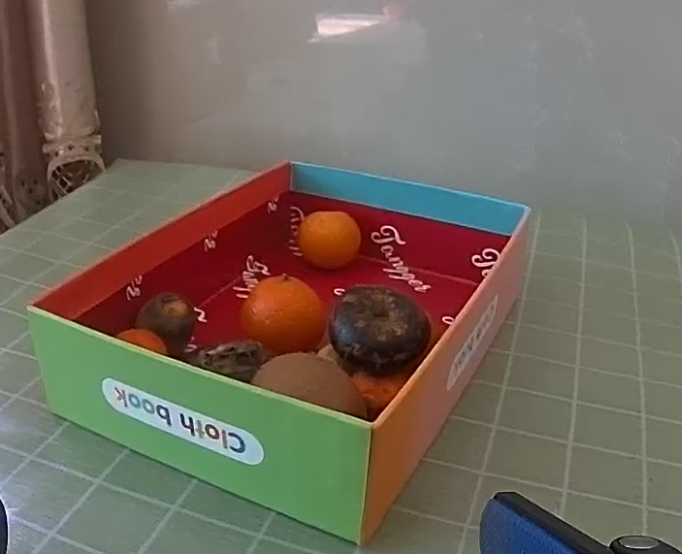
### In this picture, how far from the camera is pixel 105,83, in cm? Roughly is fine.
73 centimeters.

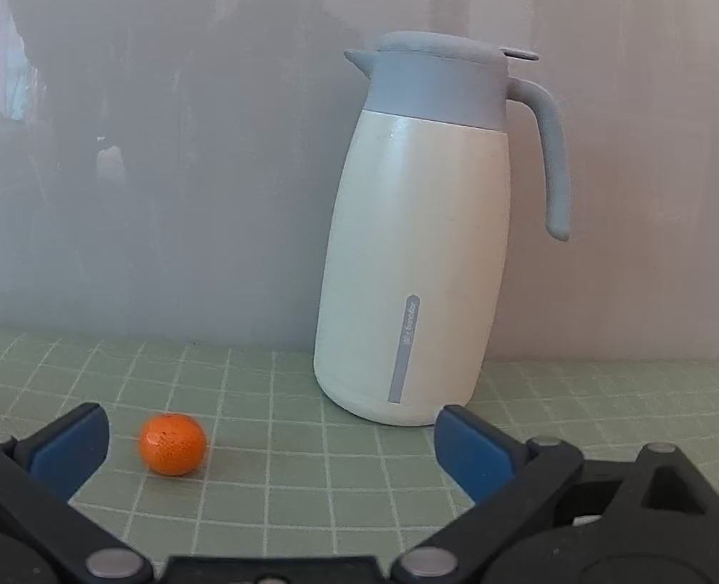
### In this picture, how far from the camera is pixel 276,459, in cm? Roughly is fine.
33 centimeters.

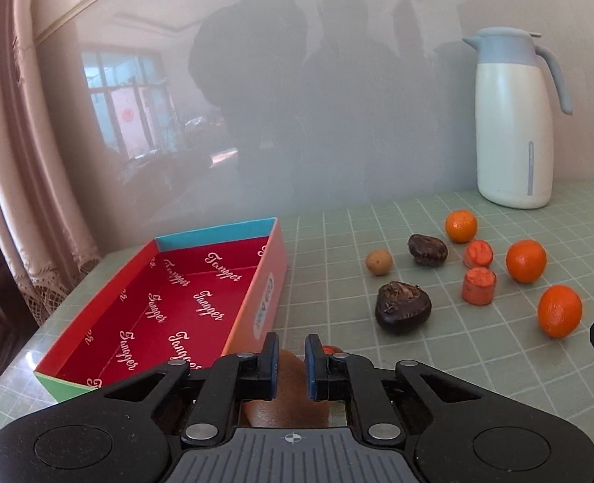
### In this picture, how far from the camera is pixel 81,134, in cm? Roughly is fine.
51 centimeters.

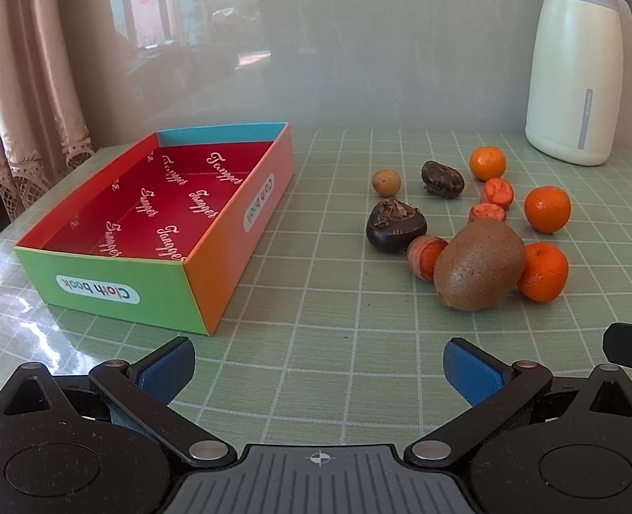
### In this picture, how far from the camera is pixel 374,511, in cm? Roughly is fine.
5 centimeters.

